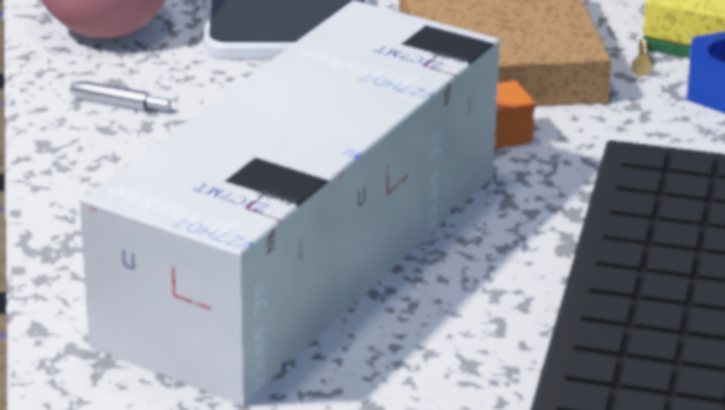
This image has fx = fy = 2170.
the spot at column 272, row 122 vs the spot at column 212, row 67 nearer:
The spot at column 272, row 122
the spot at column 256, row 101 distance to camera:
82.5cm
distance from camera to the spot at column 426, row 151:
84.1cm
depth reading for the spot at column 119, row 42:
101.0cm
depth reading for the spot at column 305, row 357:
79.3cm
estimated depth of the spot at column 79, row 61:
99.2cm
